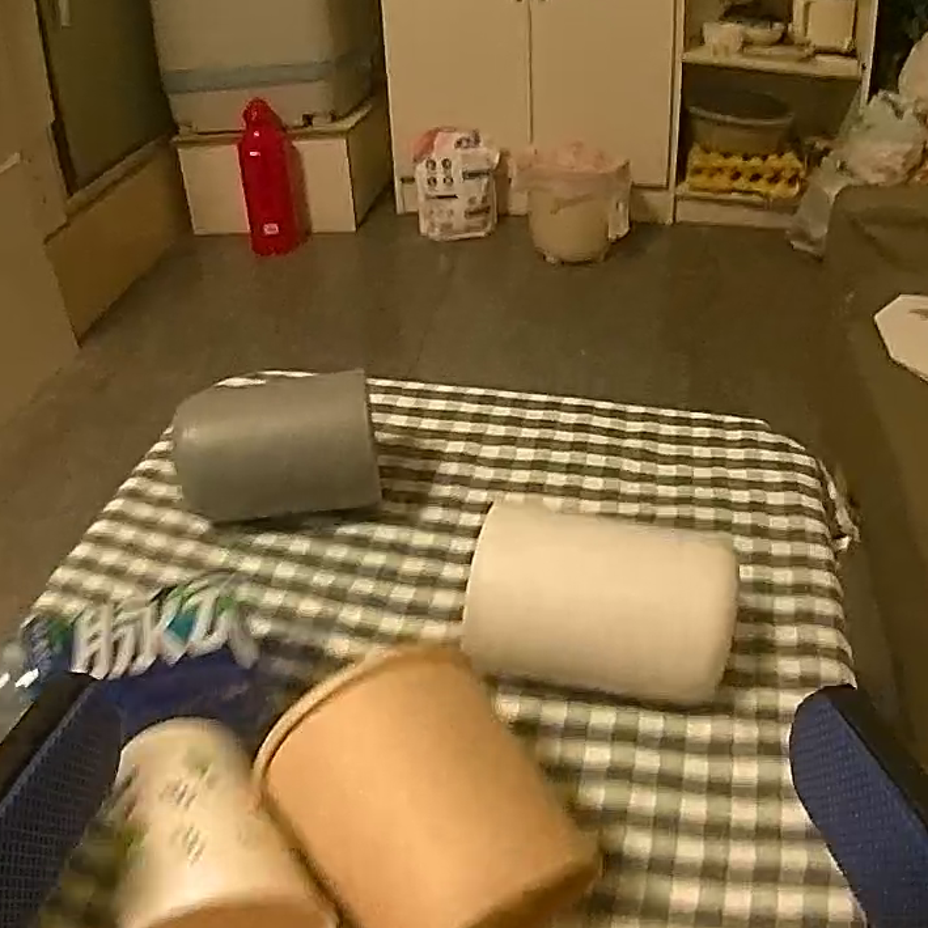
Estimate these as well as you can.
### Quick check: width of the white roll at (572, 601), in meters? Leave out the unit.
0.07

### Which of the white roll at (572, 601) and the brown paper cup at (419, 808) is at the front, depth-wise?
brown paper cup

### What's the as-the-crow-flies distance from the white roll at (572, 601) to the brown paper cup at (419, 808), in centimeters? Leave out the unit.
11

